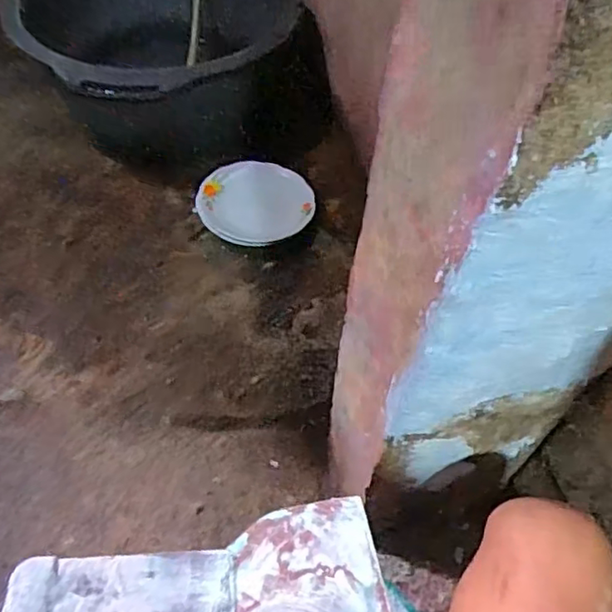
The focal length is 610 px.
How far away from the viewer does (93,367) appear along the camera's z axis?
92.6 cm

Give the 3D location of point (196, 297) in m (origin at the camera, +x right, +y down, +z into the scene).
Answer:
(-0.187, -0.015, 1.057)

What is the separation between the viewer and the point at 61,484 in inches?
31.60

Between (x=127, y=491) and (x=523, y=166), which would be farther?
(x=127, y=491)

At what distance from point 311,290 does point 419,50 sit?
2.357 feet

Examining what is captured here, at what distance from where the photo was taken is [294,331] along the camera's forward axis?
0.987 m

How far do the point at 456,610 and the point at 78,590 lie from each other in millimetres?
296

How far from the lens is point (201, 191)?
3.715 ft

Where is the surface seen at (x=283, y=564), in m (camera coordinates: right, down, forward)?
(-0.011, 0.130, 0.306)

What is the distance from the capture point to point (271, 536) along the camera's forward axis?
1.032ft

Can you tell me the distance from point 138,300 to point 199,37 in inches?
20.16

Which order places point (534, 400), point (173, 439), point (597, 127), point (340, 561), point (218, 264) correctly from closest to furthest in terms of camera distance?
point (597, 127) → point (340, 561) → point (534, 400) → point (173, 439) → point (218, 264)

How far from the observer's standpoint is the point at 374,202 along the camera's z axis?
434 millimetres

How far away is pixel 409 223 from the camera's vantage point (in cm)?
38.2

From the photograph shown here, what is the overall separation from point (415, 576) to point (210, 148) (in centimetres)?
82.7

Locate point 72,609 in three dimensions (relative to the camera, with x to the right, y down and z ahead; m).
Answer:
(-0.109, 0.142, 0.289)

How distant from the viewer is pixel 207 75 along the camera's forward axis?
114.4cm

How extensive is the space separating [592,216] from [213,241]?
2.870ft

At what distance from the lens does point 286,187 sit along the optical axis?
116.1cm

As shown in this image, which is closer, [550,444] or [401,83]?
[401,83]

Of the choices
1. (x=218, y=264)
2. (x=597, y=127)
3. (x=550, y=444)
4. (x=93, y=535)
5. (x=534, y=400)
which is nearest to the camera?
(x=597, y=127)

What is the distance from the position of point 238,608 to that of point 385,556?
0.494m

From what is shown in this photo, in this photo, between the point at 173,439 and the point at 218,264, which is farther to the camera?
the point at 218,264
